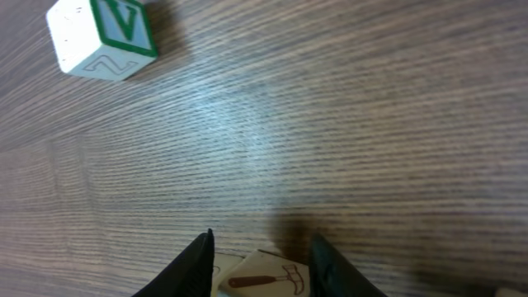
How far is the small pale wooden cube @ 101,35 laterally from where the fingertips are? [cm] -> left: 6.5 cm
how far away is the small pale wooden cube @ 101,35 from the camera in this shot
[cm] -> 10.8 cm
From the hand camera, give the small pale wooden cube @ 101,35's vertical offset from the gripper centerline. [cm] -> up: 6.8 cm
